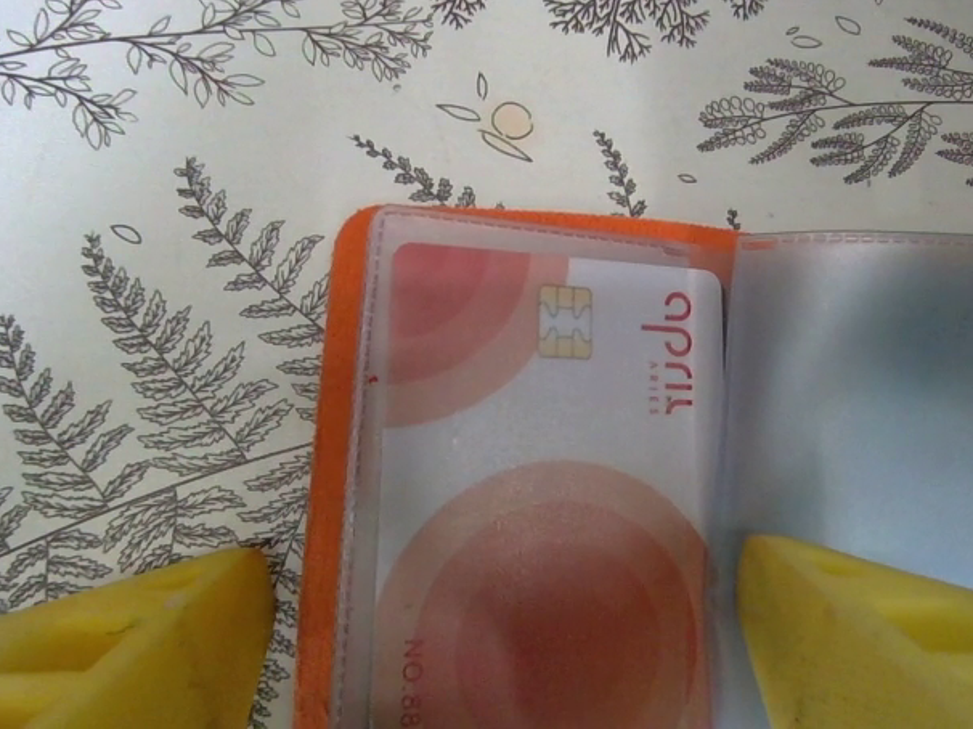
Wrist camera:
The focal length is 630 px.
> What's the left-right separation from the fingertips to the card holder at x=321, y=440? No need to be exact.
left by 3 cm
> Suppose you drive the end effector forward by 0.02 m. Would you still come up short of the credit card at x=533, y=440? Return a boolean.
false
